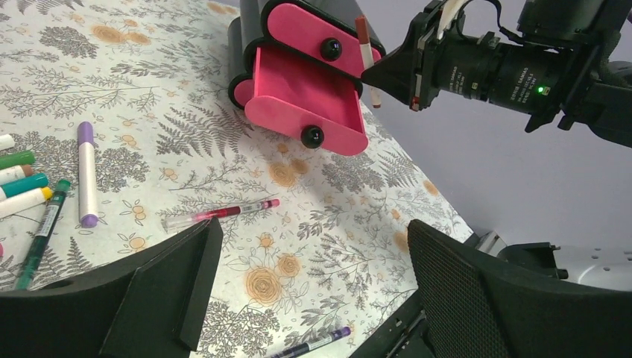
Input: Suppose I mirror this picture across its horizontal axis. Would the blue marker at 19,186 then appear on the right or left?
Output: left
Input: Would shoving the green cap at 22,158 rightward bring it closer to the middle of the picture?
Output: yes
